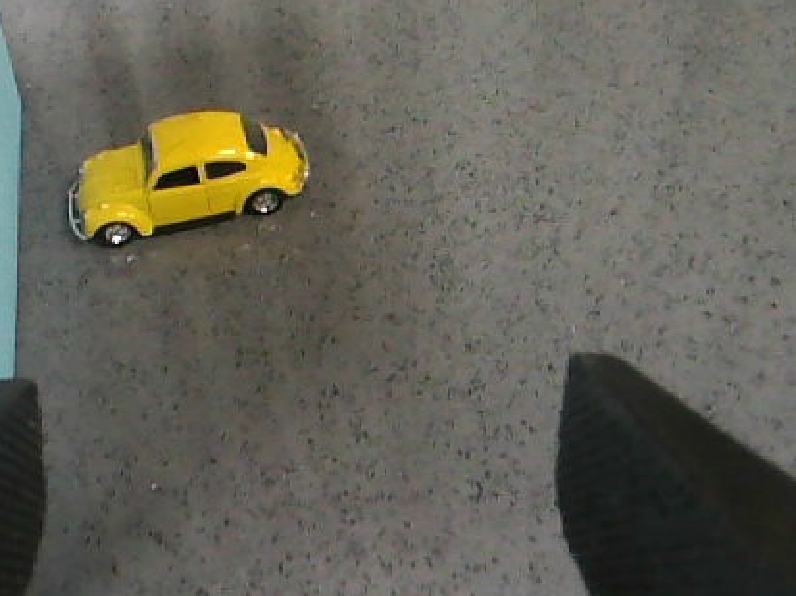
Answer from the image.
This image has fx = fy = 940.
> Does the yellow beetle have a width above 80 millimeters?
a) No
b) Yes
a
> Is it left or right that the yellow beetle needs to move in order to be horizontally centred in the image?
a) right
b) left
a
